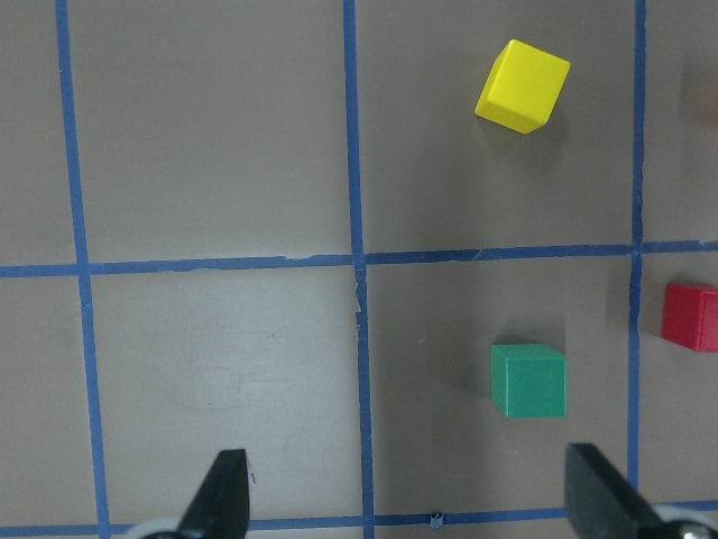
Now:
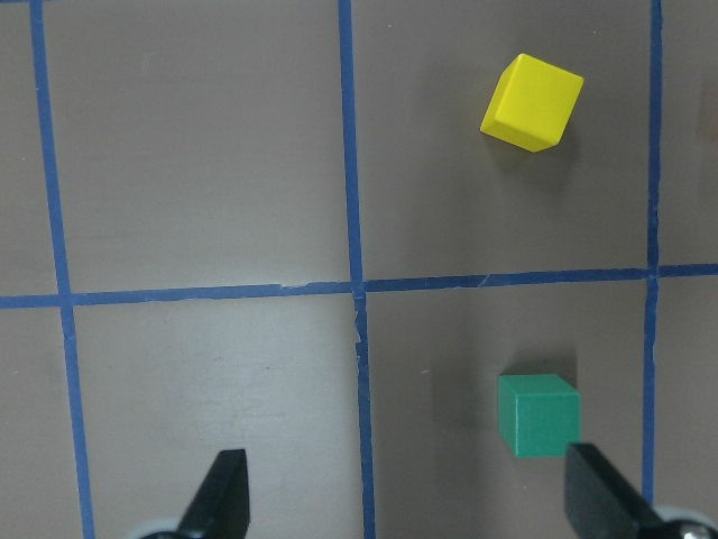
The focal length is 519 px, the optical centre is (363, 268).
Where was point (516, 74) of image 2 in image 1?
[507, 59]
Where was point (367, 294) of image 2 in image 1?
[367, 267]
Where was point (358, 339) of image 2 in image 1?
[358, 309]
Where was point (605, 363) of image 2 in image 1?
[591, 334]
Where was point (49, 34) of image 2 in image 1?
[73, 19]
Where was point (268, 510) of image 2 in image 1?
[272, 471]
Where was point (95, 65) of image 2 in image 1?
[115, 49]
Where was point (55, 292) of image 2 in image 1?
[73, 262]
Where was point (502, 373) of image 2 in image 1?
[494, 342]
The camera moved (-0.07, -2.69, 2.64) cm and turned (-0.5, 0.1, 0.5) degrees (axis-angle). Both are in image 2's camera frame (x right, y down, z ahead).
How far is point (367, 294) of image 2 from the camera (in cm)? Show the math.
Match in image 1: (367, 267)
Lens distortion: small
With the camera's turn undone = (367, 267) rotated by (0.5, -0.1, -0.5) degrees = (366, 262)
Shift in y = 262 - 294 = -32 px
Pixels from centre = 262 - 268 = -6 px
Depth = (focal length · move down - pixels from centre · move ahead) / shift = (519 · (-2.69) - (-6) · 2.64) / (-32) = (-1396.11 - (-15.84)) / (-32) = -1380.27 / (-32) = 43.1 cm
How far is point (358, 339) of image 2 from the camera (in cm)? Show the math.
Match in image 1: (358, 309)
Lens distortion: small
With the camera's turn undone = (358, 309) rotated by (0.5, -0.1, -0.5) degrees = (357, 304)
Shift in y = 304 - 339 = -35 px
Pixels from centre = 304 - 268 = 36 px
Depth = (focal length · move down - pixels from centre · move ahead) / shift = (519 · (-2.69) - 36 · 2.64) / (-35) = (-1396.11 - 95.04) / (-35) = -1491.15 / (-35) = 42.6 cm
